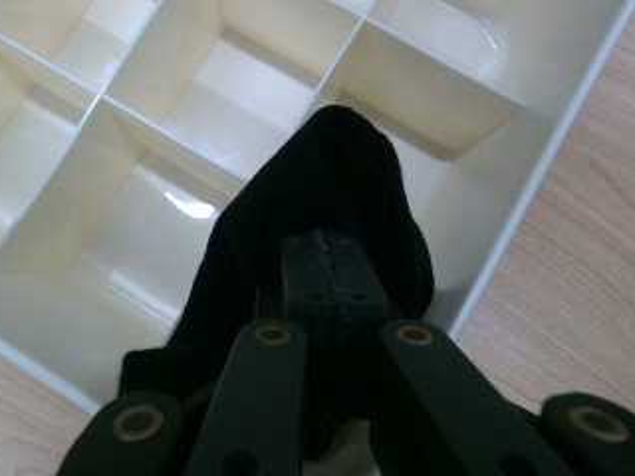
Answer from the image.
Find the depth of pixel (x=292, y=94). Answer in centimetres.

Pixel (x=292, y=94) sits about 18.1 cm away.

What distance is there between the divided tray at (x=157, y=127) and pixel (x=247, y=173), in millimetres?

Around 53 mm, point to point.

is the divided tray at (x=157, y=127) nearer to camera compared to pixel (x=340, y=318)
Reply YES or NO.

NO

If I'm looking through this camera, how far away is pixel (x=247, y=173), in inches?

6.9 in or so.

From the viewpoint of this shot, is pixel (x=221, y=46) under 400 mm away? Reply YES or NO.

YES

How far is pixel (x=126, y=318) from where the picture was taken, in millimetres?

Approximately 162 mm.

